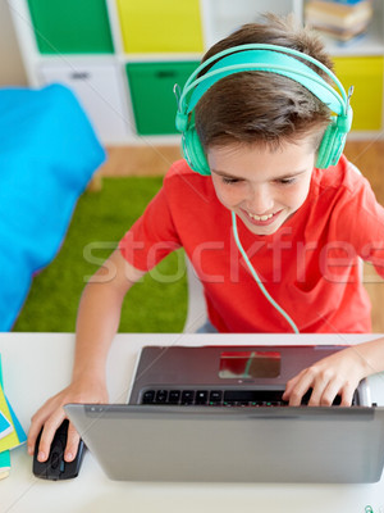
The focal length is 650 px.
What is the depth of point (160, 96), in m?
2.64
